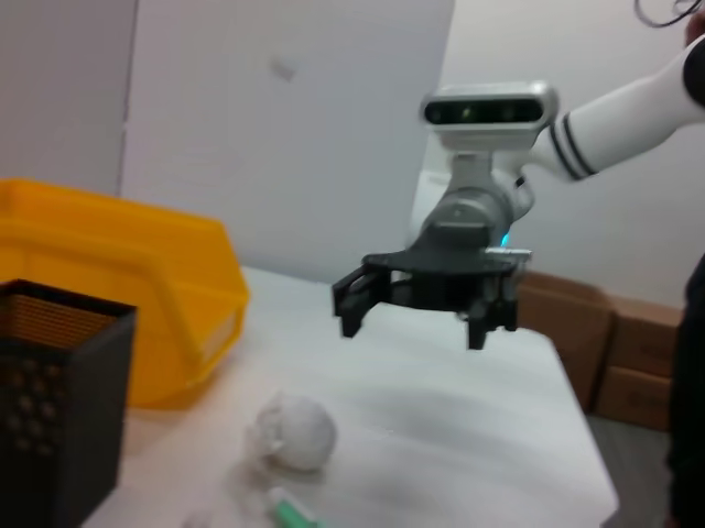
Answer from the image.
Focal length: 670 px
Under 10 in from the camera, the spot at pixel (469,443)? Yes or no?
no
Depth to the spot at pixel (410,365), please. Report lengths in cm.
66.2
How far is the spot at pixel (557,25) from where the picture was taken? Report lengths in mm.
2670
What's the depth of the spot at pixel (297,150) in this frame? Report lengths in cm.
89.7
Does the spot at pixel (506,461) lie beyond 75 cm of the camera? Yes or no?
no
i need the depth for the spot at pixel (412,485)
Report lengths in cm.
44.7
